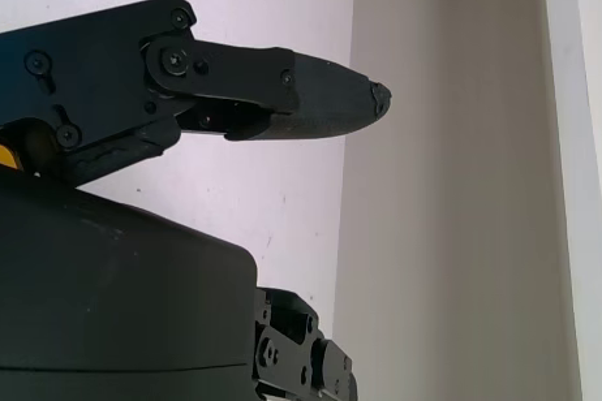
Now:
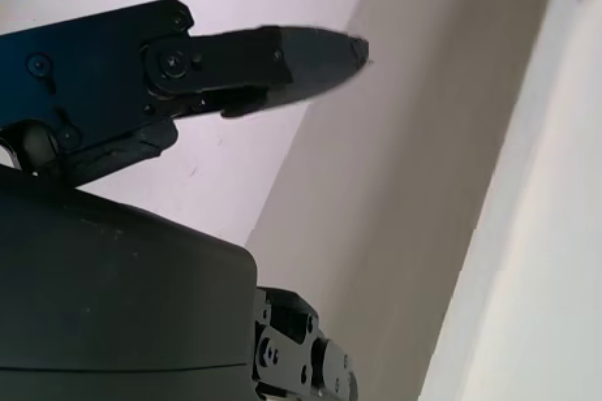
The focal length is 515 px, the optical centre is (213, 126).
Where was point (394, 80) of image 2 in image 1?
[414, 74]
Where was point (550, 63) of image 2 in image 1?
[568, 5]
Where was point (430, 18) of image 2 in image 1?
[425, 2]
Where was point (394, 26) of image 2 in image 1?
[394, 22]
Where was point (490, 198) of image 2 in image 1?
[567, 162]
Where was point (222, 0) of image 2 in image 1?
hidden
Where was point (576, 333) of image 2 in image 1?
out of view
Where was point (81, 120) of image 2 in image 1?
on the gripper
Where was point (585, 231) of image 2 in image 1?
out of view
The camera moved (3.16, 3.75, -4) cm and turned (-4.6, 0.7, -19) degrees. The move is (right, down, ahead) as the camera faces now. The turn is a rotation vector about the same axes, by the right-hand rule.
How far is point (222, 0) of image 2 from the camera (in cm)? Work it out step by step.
Match in image 1: hidden, so can't triangulate
Depth ~ 47.3 cm
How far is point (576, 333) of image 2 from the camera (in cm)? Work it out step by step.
Match in image 1: out of view, so can't triangulate
Depth ~ 69.2 cm
